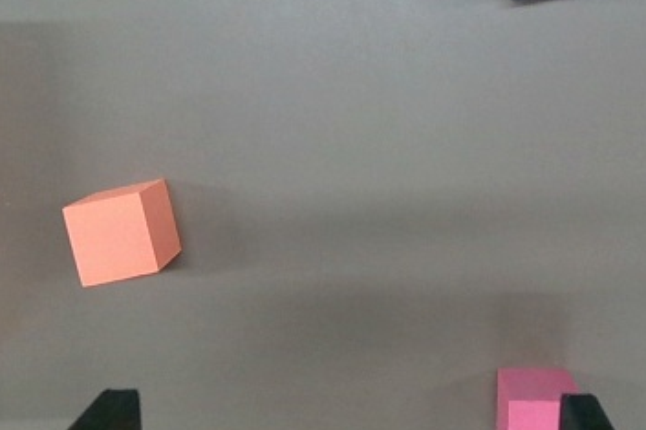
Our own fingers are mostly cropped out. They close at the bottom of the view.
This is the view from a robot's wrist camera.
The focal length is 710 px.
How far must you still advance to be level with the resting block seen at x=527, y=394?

About 37.4 cm along the axis.

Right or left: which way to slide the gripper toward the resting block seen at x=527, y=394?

I'd say right.

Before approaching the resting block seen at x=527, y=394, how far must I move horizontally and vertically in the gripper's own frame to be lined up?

Move 11.1 cm to the right and 16.8 cm down.

